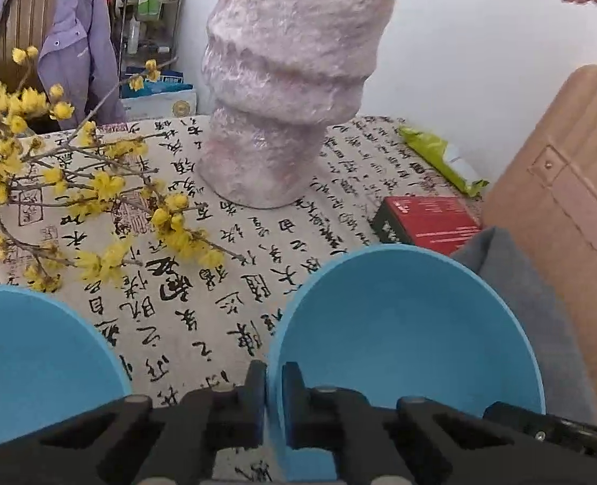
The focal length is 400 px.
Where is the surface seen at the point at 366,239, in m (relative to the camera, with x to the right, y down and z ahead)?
(0.061, -0.003, 0.359)

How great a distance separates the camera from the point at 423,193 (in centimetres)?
45.5

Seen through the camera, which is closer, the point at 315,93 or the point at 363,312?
the point at 363,312

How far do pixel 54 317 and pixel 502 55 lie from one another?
57.2 centimetres

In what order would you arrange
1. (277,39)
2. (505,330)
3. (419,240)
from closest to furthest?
(505,330)
(277,39)
(419,240)

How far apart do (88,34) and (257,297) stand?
75.6 centimetres

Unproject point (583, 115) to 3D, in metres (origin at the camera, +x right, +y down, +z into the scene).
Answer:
(0.243, -0.112, 0.266)

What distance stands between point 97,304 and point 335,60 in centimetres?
22.9

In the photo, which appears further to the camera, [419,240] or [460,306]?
[419,240]

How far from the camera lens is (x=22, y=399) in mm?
167

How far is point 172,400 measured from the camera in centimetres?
21.2

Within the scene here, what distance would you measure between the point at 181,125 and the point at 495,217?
1.105 ft

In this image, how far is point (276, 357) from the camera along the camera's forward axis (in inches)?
5.69

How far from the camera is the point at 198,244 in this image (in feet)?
0.882

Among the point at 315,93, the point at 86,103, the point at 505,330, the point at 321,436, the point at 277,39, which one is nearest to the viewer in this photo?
the point at 321,436

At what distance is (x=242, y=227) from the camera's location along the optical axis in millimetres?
326

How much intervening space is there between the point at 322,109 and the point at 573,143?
0.720 ft

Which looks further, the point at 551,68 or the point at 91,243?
the point at 551,68

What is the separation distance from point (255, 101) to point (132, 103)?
3.910 feet

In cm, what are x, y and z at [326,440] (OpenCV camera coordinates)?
(0.7, 4.9, 9.1)

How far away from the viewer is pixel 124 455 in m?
0.067

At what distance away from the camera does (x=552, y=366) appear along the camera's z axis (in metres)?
0.240

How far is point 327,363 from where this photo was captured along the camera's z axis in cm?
20.2
